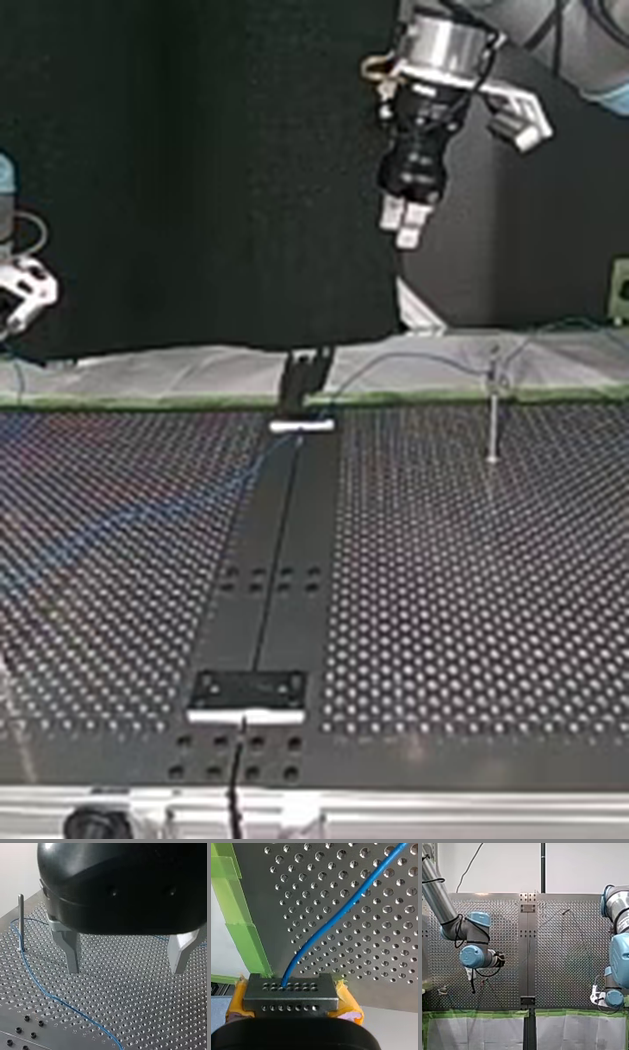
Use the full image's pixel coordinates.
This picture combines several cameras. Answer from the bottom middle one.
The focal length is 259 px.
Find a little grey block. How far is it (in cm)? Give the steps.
Location: (291, 1003)
Endpoints: (244, 995), (336, 995)
Apparent size = 336 - 244 = 92 px
Actual size ≈ 3.9 cm
Depth = focal length * actual size / apparent size = 259 * 3.9 / 92 = 11.0 cm
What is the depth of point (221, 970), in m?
0.447
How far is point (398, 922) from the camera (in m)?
0.267
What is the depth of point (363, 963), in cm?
32.7
